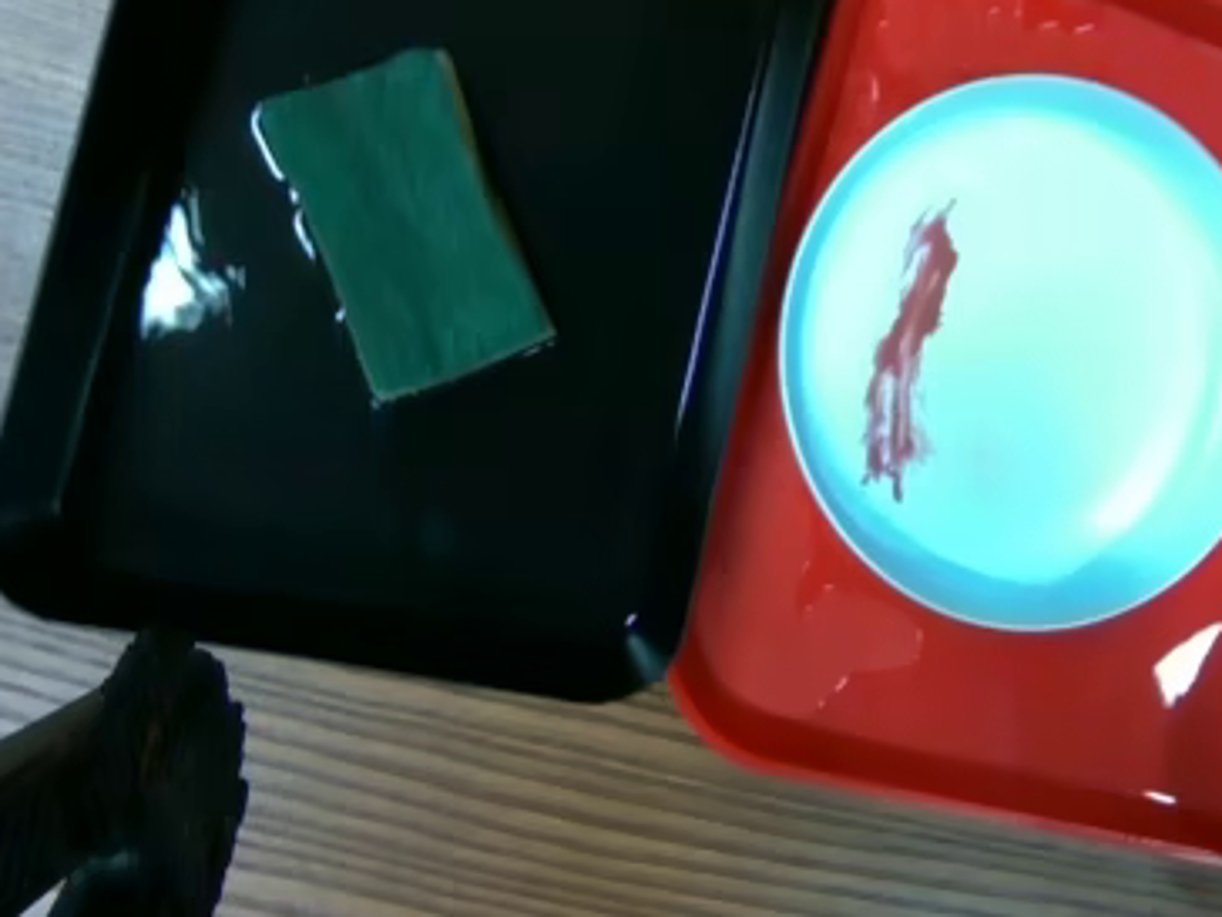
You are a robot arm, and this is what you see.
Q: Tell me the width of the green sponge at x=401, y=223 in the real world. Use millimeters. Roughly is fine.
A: Approximately 50 mm
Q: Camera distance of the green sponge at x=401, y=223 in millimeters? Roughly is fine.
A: Approximately 309 mm
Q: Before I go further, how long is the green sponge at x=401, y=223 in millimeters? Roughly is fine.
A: Approximately 90 mm
